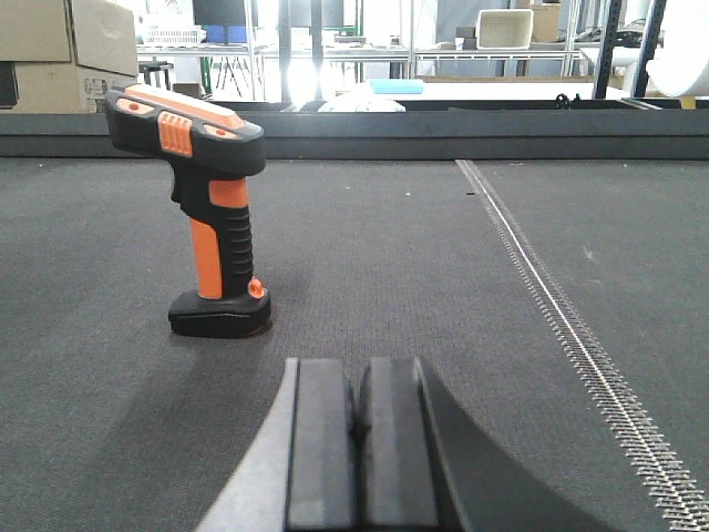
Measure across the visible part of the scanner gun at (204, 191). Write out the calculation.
Real span ~ 18.9 cm
Endpoints: (173, 92), (250, 335)
Span in pixels = sqrt((250 - 173)**2 + (335 - 92)**2) = 255 px
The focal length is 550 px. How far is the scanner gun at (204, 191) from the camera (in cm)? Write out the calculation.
Distance = focal length * real span / span in pixels = 550 * 18.9 / 255 = 40.8 cm
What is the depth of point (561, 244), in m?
0.610
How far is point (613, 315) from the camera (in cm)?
46.5
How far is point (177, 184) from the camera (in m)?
0.400
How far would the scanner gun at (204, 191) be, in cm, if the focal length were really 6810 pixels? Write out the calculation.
Distance = focal length * real span / span in pixels = 6810 * 18.9 / 255 = 504.7 cm
